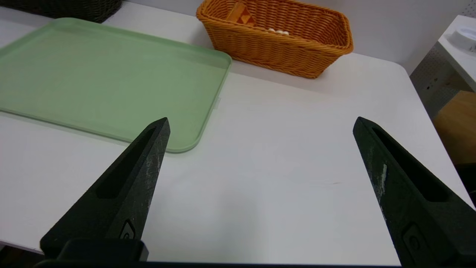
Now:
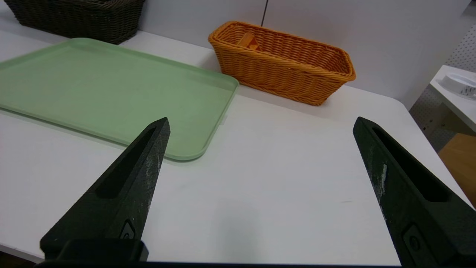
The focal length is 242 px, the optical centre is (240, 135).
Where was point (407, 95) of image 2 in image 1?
[409, 58]
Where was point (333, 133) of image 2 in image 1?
[328, 109]
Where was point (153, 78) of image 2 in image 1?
[143, 60]
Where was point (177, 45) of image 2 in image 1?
[166, 17]
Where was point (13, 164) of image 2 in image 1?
[19, 167]
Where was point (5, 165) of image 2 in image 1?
[12, 169]
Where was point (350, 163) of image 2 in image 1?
[343, 141]
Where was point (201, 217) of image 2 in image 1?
[198, 207]
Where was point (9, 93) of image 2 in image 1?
[1, 91]
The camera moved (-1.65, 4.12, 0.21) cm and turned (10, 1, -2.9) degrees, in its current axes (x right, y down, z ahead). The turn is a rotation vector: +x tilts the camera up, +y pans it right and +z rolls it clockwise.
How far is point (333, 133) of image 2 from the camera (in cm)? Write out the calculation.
In image 1: (328, 109)
Lens distortion: small
With the camera's turn undone = (328, 109) rotated by (-10, -1, 2.9) degrees = (323, 156)
Parallax in y = 156 − 133 = 23 px
Pixels from centre = 156 − 135 = 21 px
Depth = (focal length × move down − pixels from centre × move ahead) / parallax = (242 × 4.12 − 21 × 0.21) / 23 = (997.04 − 4.41) / 23 = 992.63 / 23 = 43.2 cm
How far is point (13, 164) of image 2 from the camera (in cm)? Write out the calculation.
In image 1: (19, 167)
Lens distortion: small
With the camera's turn undone = (19, 167) rotated by (-10, -1, 2.9) degrees = (0, 200)
Parallax in y = 200 − 164 = 36 px
Pixels from centre = 200 − 135 = 65 px
Depth = (focal length × move down − pixels from centre × move ahead) / parallax = (242 × 4.12 − 65 × 0.21) / 36 = (997.04 − 13.65) / 36 = 983.39 / 36 = 27.3 cm
